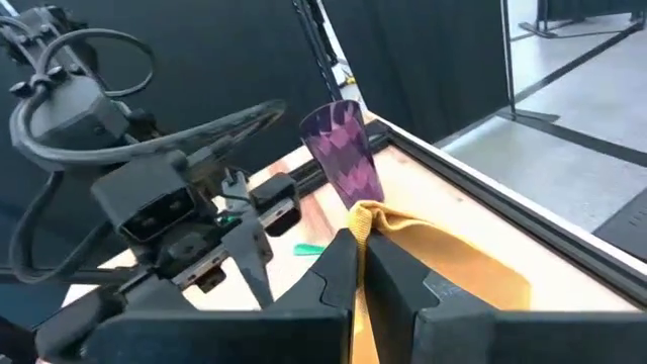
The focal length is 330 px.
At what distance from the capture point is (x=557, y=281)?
1.042 ft

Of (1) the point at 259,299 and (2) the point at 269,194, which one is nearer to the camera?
(1) the point at 259,299

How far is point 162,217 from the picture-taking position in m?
0.21

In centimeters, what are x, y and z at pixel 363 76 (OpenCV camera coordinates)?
(17.5, -46.9, 142.3)

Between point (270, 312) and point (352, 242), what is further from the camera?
point (352, 242)

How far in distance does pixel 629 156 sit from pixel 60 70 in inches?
65.89

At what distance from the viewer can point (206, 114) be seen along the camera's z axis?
1253 millimetres

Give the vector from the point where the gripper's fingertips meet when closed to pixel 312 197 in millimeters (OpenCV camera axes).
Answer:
(-29, 5, 484)

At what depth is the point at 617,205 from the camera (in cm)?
109.7

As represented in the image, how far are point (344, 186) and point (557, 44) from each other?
233.8cm

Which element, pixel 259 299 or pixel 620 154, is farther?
pixel 620 154

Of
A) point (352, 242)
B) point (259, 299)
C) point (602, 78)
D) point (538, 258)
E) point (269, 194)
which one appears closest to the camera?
point (352, 242)

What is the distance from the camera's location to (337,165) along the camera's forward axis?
44.9 cm

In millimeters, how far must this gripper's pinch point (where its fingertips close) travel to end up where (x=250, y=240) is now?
138

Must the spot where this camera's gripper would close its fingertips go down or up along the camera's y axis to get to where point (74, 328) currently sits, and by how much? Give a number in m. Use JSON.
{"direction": "down", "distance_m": 0.064}

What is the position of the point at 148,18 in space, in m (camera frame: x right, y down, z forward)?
(-0.574, -0.543, 1.067)

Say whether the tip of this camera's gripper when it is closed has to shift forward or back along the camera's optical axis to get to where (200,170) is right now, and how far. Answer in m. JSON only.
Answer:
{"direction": "forward", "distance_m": 0.114}

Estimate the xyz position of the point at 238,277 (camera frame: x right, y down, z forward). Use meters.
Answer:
(-0.132, 0.145, 0.511)

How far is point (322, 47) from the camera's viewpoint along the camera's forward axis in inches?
50.55

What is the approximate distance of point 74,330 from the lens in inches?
7.32

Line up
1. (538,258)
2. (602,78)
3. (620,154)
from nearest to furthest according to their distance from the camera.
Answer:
(538,258) → (620,154) → (602,78)

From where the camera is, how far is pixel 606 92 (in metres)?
1.55

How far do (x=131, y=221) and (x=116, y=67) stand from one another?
3.751 ft

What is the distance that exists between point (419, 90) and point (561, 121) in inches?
26.97

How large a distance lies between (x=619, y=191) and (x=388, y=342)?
1469 millimetres

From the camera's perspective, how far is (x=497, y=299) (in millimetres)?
150

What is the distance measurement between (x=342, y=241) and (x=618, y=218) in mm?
589
